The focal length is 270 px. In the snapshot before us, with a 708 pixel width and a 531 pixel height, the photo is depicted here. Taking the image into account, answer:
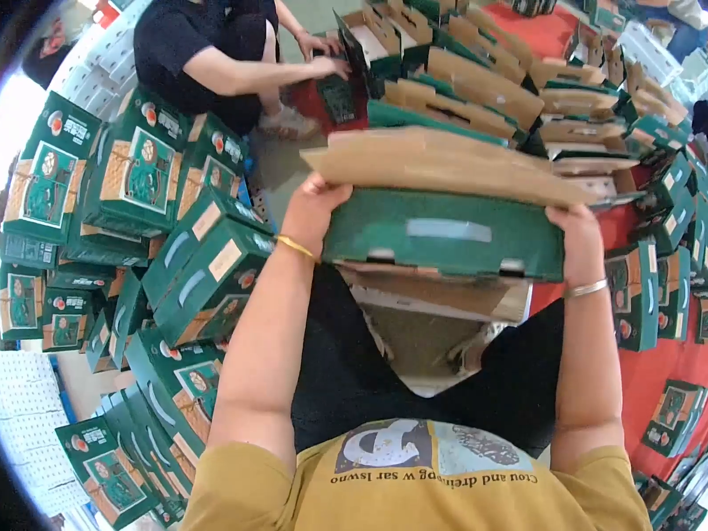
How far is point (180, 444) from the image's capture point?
15.90 inches

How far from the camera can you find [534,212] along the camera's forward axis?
0.296m

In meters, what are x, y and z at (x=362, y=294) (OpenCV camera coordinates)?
(0.017, 0.059, 0.550)

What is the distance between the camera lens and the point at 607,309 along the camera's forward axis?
209mm

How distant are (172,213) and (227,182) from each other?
22.4cm

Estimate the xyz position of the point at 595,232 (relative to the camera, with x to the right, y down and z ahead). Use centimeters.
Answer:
(28.8, -4.2, 23.1)

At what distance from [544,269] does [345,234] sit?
0.257 meters

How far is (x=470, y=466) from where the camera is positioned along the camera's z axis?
0.183 metres

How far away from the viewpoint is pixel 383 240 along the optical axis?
32.7 cm

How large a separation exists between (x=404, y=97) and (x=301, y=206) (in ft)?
1.457

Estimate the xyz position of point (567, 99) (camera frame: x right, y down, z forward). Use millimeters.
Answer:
(552, -458, 461)

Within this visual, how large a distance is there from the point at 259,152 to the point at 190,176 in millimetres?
360

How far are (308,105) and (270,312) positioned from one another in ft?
2.611

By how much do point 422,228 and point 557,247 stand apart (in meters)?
0.182

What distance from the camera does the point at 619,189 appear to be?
48.1 centimetres

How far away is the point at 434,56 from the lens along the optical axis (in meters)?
0.537

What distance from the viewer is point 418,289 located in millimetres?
504

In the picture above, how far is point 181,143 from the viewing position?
55.1cm
